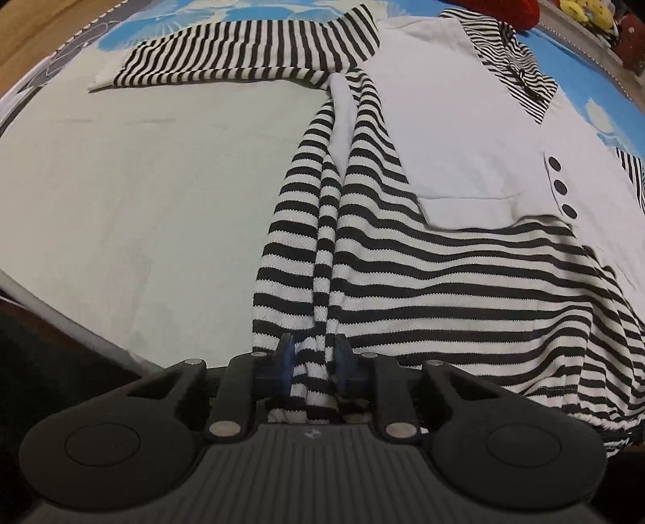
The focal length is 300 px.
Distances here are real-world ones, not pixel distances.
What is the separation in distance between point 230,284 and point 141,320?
0.229 feet

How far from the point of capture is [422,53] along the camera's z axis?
326 millimetres

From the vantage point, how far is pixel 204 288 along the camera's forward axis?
0.189 meters

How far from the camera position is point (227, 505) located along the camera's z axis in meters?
0.038

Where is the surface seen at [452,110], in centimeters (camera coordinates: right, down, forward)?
(15.3, -17.8, 27.5)

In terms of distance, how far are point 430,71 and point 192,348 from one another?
15.88 inches

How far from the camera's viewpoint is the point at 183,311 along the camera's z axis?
0.183 metres

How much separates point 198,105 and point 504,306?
330 mm

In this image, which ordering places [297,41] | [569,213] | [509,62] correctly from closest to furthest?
1. [569,213]
2. [297,41]
3. [509,62]

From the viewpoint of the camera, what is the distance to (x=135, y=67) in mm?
292

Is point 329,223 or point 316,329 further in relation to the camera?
point 329,223

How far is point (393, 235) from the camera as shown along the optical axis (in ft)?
0.660

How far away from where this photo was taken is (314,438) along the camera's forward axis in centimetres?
5.8

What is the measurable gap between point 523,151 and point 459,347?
0.253 metres

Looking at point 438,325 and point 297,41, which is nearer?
point 438,325

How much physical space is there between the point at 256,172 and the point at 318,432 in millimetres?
207

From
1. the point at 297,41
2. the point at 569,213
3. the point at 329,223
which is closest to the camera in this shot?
the point at 329,223

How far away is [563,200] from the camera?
0.788 ft

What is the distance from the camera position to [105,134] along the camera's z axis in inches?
9.70

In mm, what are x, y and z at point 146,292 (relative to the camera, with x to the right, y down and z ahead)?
(-118, 16, 186)

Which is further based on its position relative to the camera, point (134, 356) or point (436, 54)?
point (436, 54)

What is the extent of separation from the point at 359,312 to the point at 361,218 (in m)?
0.061

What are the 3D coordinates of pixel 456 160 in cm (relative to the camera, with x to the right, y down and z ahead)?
(13.2, -10.3, 24.5)
